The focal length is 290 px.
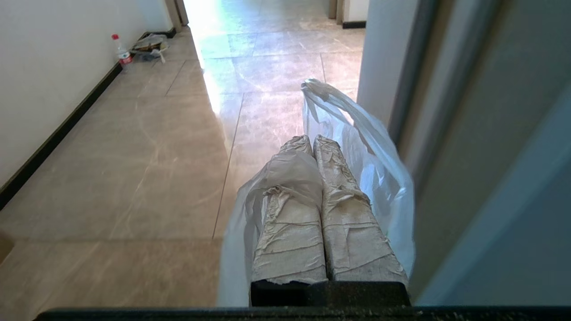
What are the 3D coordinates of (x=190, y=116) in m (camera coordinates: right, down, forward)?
(-0.440, -0.209, 1.335)

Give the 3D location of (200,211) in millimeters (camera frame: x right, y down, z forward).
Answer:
(-279, 162, 946)

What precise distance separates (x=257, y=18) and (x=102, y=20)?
1.079 metres

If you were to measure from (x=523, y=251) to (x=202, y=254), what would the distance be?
2.413 ft

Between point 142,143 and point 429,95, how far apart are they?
3.938ft

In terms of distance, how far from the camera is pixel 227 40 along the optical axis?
1951 mm

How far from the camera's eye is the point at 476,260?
1.452ft

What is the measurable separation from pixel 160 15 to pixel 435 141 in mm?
2181

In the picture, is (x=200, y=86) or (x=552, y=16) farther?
(x=200, y=86)

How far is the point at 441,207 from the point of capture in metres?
0.331

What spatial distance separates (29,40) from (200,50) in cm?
88.9

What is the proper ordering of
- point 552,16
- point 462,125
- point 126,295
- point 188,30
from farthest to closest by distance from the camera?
point 188,30 > point 126,295 > point 462,125 > point 552,16

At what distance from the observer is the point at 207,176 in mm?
1055

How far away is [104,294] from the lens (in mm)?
765

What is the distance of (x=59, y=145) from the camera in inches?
48.54

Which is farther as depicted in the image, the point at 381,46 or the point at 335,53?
the point at 335,53

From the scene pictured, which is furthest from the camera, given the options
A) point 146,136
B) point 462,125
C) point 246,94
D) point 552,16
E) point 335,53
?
point 335,53

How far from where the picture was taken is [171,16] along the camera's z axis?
2.016 meters

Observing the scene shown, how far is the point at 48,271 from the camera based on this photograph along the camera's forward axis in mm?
820

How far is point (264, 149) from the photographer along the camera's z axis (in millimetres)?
1145

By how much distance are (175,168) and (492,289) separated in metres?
1.003

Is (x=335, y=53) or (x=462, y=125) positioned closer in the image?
(x=462, y=125)

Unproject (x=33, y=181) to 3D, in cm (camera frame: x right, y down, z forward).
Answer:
(-95.2, 7.7, 108.4)
